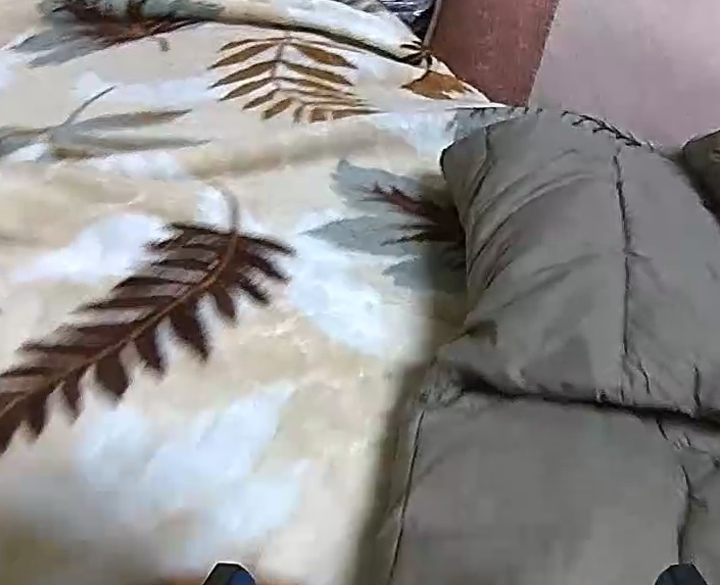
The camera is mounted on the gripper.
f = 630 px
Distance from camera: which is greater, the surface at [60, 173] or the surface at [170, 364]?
surface at [60, 173]
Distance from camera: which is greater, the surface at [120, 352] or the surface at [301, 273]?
surface at [301, 273]
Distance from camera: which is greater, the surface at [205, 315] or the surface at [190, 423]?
surface at [205, 315]
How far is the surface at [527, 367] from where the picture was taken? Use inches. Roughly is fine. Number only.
8
